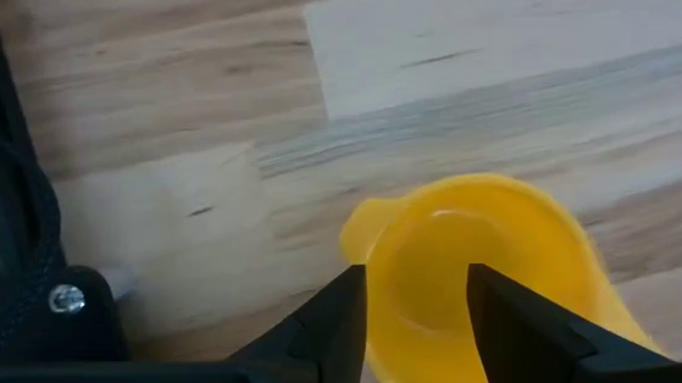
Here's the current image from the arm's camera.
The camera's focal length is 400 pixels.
Quick one: fingertip distance to the yellow-orange cup near (434, 271) in mm? -> 32 mm
